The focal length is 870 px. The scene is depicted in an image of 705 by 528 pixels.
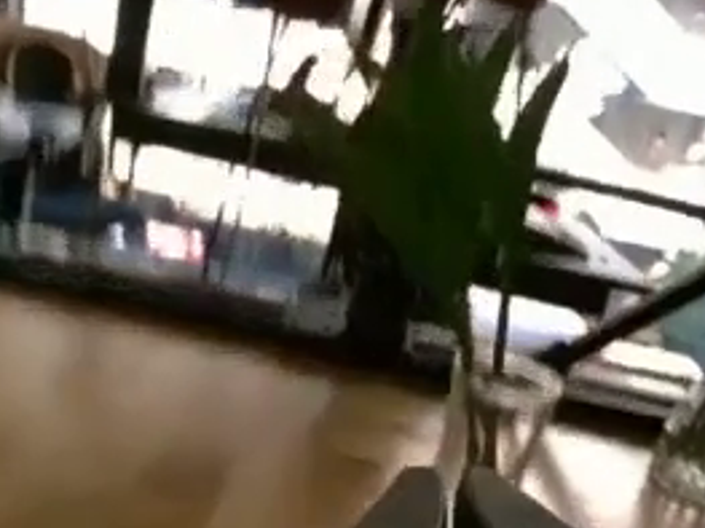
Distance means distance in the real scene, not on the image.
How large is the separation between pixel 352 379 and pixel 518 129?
42.5 centimetres

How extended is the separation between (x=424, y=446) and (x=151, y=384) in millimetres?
205

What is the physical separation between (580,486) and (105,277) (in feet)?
1.540

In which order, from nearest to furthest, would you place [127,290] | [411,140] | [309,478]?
[411,140] → [309,478] → [127,290]

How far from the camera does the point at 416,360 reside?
791 millimetres

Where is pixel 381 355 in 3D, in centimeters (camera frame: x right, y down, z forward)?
(2.7, 8.5, 79.5)

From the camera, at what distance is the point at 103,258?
2.882 feet

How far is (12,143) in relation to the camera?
2.085 meters

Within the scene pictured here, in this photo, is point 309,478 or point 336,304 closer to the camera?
point 309,478

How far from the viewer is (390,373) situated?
775mm

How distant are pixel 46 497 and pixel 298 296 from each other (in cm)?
45.2

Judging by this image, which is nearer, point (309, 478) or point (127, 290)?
point (309, 478)

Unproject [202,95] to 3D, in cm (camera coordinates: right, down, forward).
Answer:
(-20.7, -23.0, 123.2)

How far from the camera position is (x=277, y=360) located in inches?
29.25

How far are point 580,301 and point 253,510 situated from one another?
0.747m

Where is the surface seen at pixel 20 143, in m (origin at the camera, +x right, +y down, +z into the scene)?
(-0.791, -0.283, 2.120)

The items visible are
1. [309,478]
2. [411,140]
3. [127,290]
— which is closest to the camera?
[411,140]

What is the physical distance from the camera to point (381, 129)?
12.66 inches

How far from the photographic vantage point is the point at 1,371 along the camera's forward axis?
594mm

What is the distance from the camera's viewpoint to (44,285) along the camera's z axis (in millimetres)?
797

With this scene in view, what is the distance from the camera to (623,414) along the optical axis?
0.775 metres

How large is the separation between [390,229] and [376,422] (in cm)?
35.4
